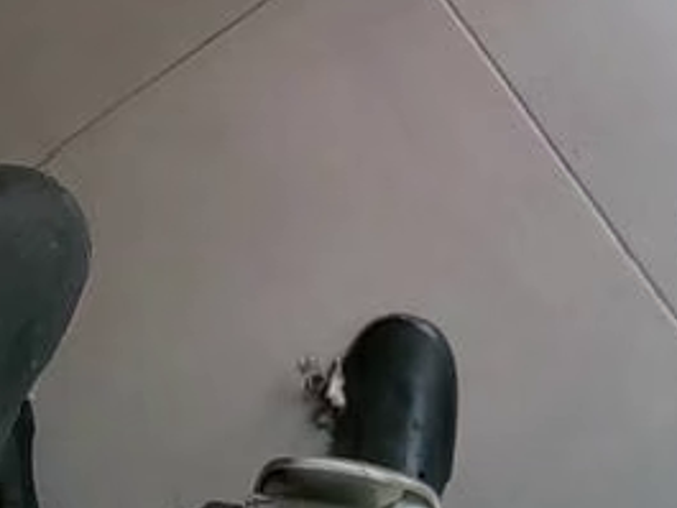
1. Tell me the distance between the camera and point (576, 328).
About 652 millimeters.
2. Along the viewing direction, how far away is point (379, 379)?
About 632 millimeters.
3. Along the viewing direction, how far away is point (494, 52)?
About 646 millimeters.
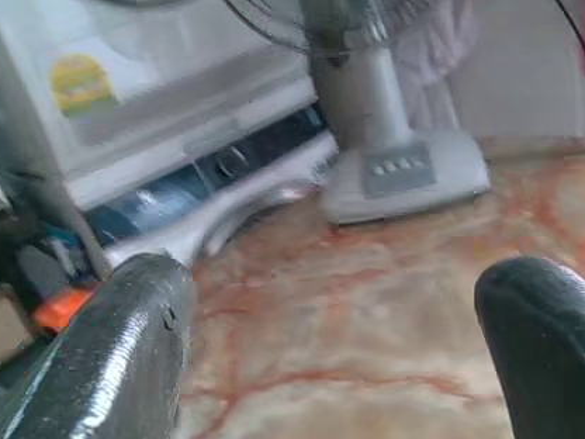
4. Tell me the distance between the camera and point (442, 331).
About 503 millimeters.
5. Along the viewing direction, how far away is point (536, 204)?
About 673 millimeters.
6. Along the viewing direction, how far away is point (566, 11)?
About 840 millimeters.
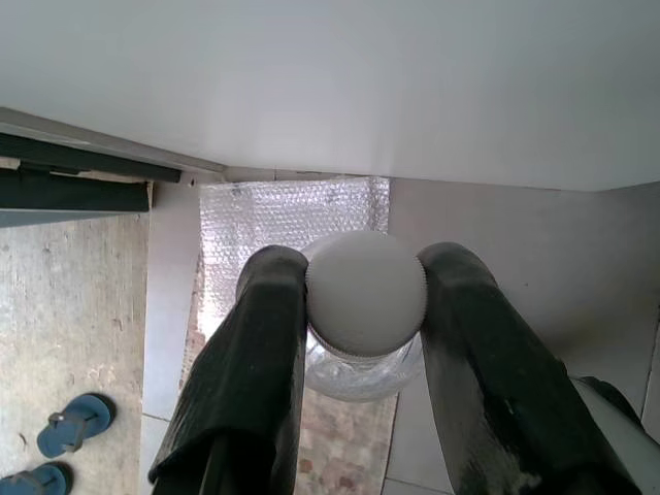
7. Tell me the distance between the camera and point (319, 88).
About 244 millimeters.
8. Along the viewing direction, how far away is point (121, 425)?
About 890 millimeters.
9. Along the viewing direction, how far away is point (17, 64)?
About 243 millimeters.
